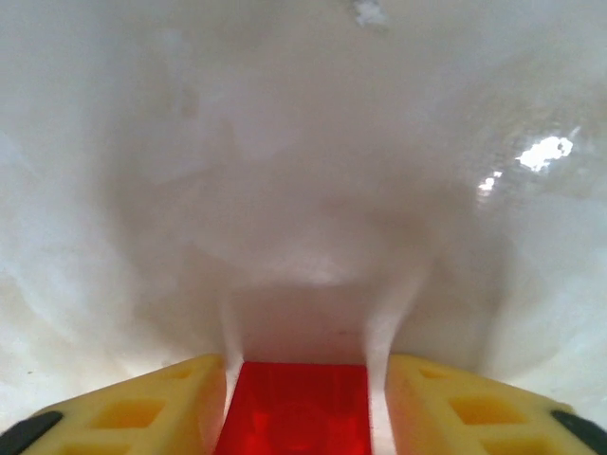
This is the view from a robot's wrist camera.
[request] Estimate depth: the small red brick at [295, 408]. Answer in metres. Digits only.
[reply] 0.082
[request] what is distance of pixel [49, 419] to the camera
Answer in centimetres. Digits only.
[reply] 6.2
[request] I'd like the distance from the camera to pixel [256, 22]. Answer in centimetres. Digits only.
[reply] 6.0
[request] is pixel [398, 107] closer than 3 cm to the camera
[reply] no
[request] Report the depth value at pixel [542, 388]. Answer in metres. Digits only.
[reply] 0.089
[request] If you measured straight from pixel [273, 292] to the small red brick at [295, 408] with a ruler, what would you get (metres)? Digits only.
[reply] 0.026
